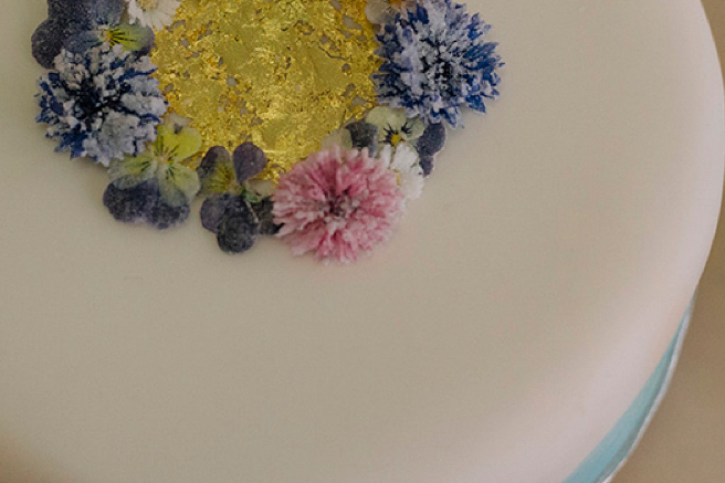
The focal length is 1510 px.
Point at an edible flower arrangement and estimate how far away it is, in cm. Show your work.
Location: (262, 61)
Opposite edges: (39, 61), (496, 56)
Apparent size = sqrt((496 - 39)**2 + (61 - 56)**2) = 457 px
Physical size ~ 12.1 cm
Distance from the camera = focal length * physical size / apparent size = 1510 * 12.1 / 457 = 40.0 cm
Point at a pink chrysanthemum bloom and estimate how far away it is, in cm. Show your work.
Location: (336, 203)
Opposite edges: (274, 217), (401, 190)
Apparent size = sqrt((401 - 274)**2 + (217 - 190)**2) = 130 px
Physical size ~ 3.2 cm
Distance from the camera = focal length * physical size / apparent size = 1510 * 3.2 / 130 = 37.2 cm
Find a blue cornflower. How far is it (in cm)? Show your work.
Location: (101, 103)
Opposite edges: (41, 104), (164, 102)
Apparent size = sqrt((164 - 41)**2 + (104 - 102)**2) = 123 px
Physical size ~ 3.1 cm
Distance from the camera = focal length * physical size / apparent size = 1510 * 3.1 / 123 = 38.1 cm
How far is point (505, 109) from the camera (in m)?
0.400
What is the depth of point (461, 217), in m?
0.387
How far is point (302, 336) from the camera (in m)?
0.373
